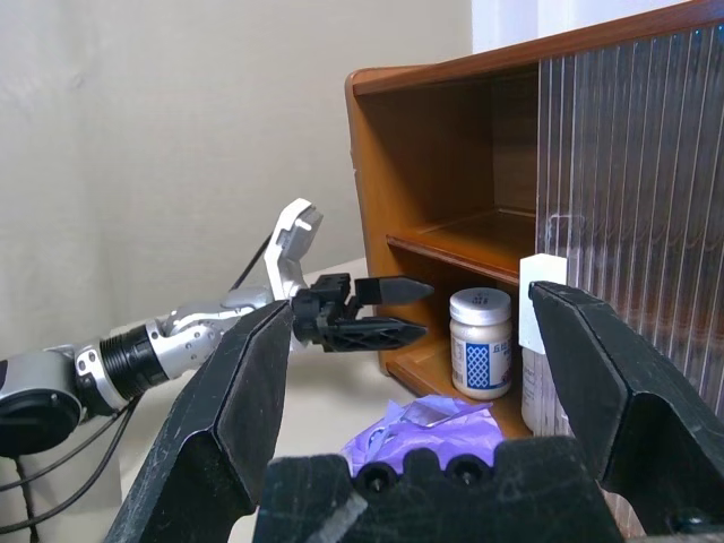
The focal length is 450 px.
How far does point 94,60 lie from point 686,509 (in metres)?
0.74

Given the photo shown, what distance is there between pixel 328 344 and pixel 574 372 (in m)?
0.26

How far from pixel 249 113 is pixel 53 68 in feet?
0.85

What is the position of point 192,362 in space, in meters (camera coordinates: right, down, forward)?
(-0.125, 0.070, 0.338)

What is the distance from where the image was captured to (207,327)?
1.109 ft

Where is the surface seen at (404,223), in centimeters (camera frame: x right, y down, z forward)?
(4.4, -4.4, 41.1)

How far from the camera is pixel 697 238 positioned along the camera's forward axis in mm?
184

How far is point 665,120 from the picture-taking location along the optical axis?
18.1 centimetres

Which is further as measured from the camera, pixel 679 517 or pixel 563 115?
pixel 563 115

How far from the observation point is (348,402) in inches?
14.66

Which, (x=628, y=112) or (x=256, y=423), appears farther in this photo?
(x=628, y=112)

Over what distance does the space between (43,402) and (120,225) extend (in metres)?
0.43

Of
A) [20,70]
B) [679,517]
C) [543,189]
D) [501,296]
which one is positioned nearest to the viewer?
[679,517]

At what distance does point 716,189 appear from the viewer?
174mm

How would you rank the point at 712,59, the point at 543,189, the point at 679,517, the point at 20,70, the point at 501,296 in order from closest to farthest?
the point at 679,517 < the point at 712,59 < the point at 543,189 < the point at 501,296 < the point at 20,70

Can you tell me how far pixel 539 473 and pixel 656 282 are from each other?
182 mm

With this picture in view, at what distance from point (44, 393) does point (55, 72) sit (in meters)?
0.49

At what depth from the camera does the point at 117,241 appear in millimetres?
662

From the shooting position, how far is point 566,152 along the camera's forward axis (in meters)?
0.21

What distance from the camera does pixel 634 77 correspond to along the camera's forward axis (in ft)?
0.61

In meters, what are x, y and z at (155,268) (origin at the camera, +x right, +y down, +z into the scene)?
(-0.317, -0.004, 0.696)

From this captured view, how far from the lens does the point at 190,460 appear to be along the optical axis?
2.55 inches

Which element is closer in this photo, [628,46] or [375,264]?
[628,46]
